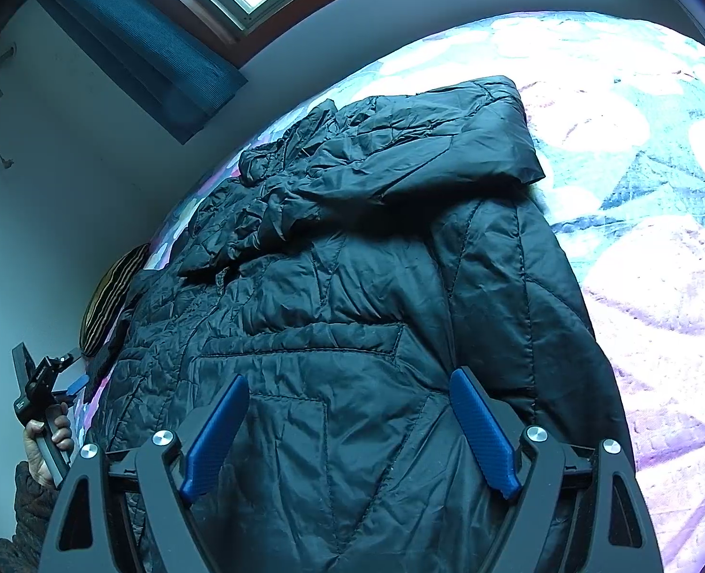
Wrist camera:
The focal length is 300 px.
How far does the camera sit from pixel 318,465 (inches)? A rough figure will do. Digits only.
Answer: 4
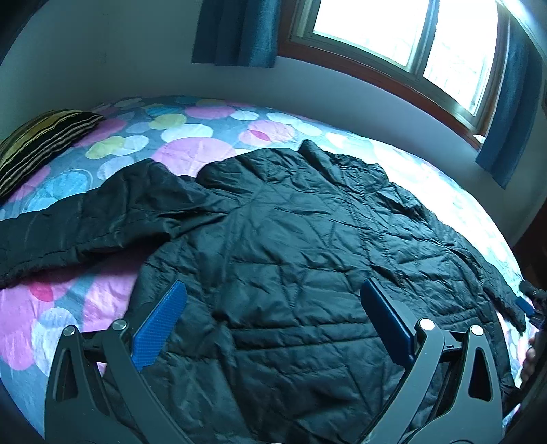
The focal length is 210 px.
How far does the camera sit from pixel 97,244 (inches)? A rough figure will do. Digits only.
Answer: 7
